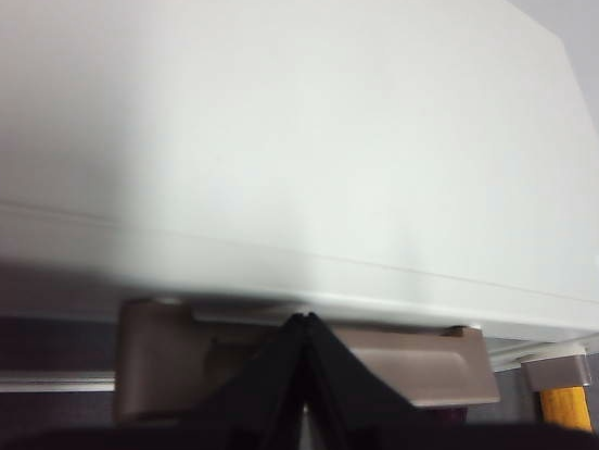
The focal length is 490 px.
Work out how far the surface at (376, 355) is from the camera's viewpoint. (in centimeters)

14.5

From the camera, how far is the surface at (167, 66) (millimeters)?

132

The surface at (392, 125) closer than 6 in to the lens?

no

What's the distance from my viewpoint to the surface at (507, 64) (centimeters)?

26.3

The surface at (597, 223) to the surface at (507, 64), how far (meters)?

0.094

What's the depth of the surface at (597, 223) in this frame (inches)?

9.9

